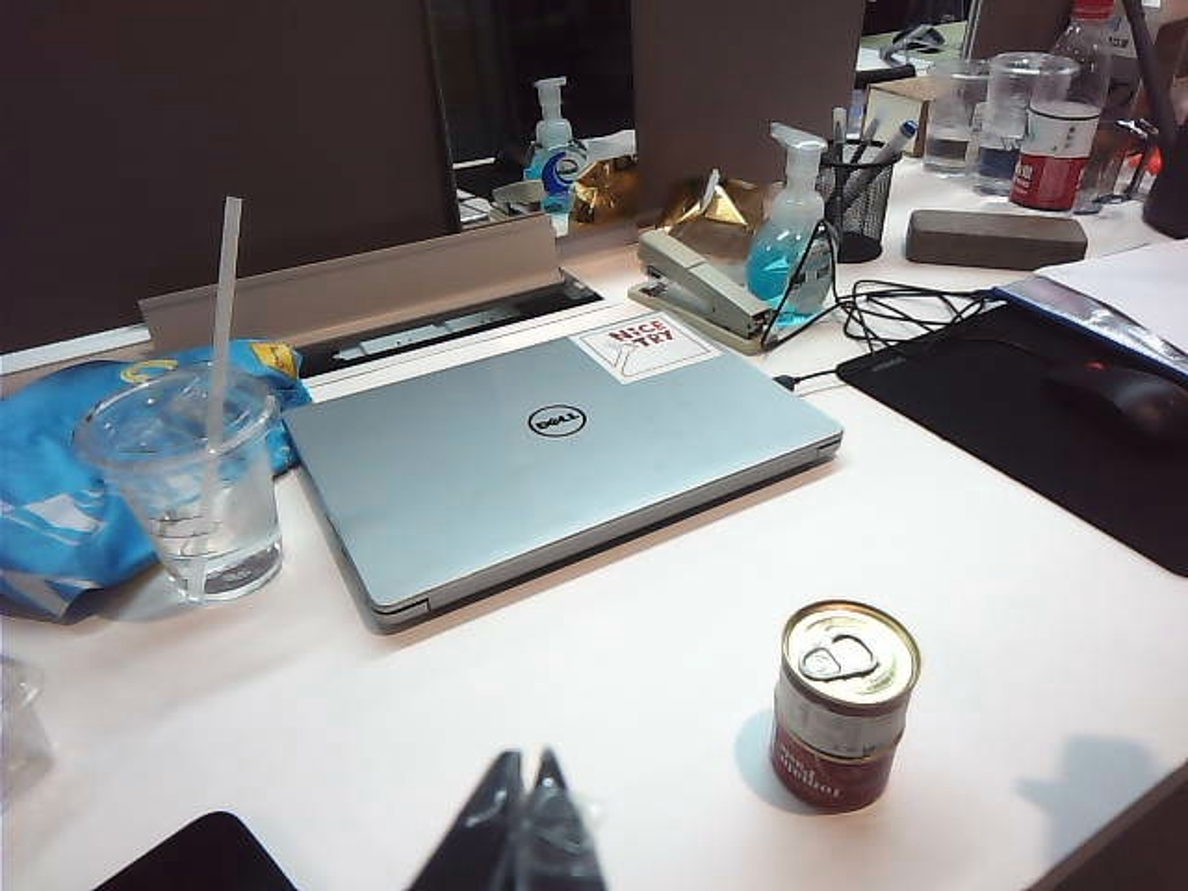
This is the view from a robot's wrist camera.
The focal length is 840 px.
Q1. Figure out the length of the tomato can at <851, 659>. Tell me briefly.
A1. Around 8.6 cm long.

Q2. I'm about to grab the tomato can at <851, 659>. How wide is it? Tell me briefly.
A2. 5.0 cm wide.

